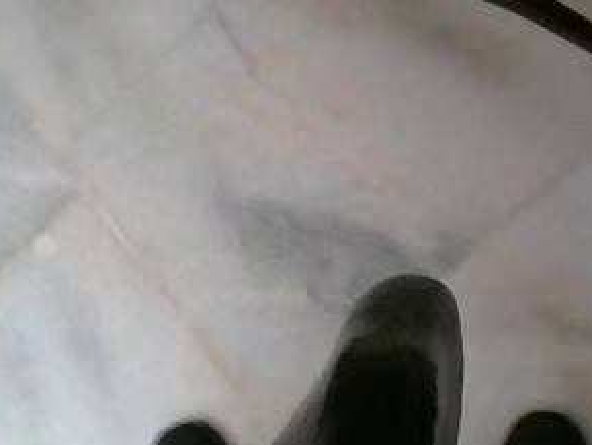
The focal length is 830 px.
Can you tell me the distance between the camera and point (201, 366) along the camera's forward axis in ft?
2.327

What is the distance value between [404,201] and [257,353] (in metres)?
0.175

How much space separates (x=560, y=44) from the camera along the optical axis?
25.76 inches

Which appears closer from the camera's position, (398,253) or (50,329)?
(398,253)

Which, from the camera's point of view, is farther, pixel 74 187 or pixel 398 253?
pixel 74 187

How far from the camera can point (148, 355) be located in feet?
2.386

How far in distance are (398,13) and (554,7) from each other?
0.514 feet

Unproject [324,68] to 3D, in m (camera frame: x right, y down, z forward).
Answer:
(0.026, -0.131, 0.718)

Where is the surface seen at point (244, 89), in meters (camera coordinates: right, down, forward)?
(-0.042, -0.115, 0.740)

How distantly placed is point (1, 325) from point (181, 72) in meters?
0.274

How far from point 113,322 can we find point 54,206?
0.123 metres

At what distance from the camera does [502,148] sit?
2.149 feet

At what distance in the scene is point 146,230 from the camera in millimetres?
748

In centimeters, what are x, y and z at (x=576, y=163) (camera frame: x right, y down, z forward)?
(22.2, -4.8, 63.4)

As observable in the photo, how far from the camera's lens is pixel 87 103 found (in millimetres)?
793

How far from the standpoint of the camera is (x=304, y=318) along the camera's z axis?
68.6cm

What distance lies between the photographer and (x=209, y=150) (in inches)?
29.16

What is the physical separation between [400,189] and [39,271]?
332 mm

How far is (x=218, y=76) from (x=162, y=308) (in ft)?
0.678

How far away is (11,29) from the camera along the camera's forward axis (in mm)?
842

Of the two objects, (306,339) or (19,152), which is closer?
(306,339)
